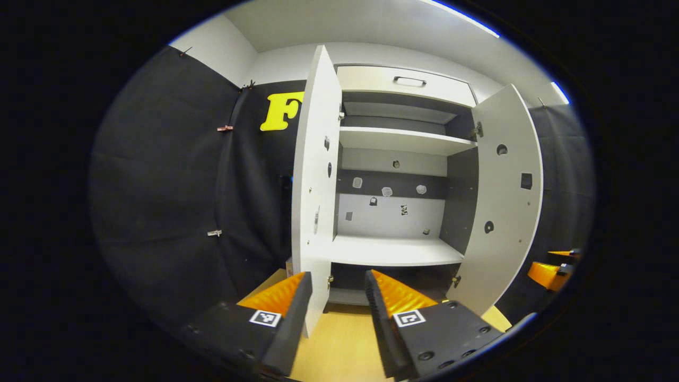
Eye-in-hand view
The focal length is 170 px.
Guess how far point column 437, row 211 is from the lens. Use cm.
I'd say 51.9 centimeters.
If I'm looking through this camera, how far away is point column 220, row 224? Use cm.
73.2 centimeters or so.
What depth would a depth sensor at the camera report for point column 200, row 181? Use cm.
63.2 centimeters, roughly.
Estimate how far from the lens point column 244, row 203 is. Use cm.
I'd say 73.7 centimeters.
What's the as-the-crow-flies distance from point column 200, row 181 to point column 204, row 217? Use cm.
The distance is about 21.2 centimeters.
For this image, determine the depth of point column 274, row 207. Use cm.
Around 72.7 centimeters.
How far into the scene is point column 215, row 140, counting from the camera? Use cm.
About 68.3 centimeters from the camera.
